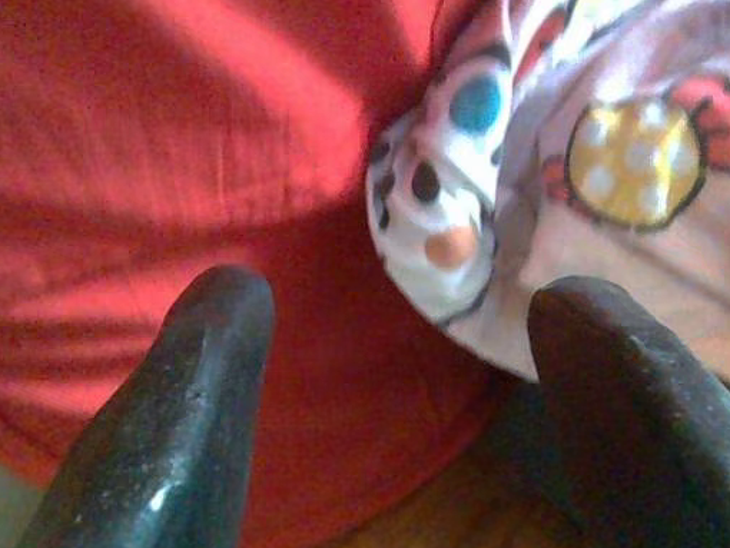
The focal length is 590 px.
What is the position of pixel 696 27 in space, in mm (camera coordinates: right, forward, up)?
(164, 281, 122)

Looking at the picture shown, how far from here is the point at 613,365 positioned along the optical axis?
75 mm

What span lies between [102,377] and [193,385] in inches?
8.49

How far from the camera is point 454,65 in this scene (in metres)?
0.276

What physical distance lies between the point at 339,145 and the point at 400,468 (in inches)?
14.18

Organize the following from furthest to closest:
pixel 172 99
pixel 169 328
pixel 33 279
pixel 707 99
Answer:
pixel 707 99 > pixel 33 279 > pixel 172 99 > pixel 169 328

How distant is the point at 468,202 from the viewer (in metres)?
0.274

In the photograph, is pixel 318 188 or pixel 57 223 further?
pixel 318 188

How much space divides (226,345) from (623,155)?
0.800ft

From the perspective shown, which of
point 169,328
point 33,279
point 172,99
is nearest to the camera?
point 169,328

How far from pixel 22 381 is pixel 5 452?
6.5 cm

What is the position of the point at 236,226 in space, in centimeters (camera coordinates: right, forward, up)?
(-5.4, 24.1, 2.0)

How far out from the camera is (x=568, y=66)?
292 mm

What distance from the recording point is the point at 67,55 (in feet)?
0.452

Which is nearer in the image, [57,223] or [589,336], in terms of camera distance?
[589,336]

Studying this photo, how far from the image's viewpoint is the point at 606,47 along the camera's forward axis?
0.291 meters

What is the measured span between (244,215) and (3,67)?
114mm

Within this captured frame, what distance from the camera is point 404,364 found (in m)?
0.415

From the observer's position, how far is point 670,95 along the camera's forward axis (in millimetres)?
266

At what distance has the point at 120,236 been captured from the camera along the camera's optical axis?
202 mm

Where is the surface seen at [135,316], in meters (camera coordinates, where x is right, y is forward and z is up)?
(-0.097, 0.241, -0.018)

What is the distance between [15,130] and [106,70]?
2.8 centimetres
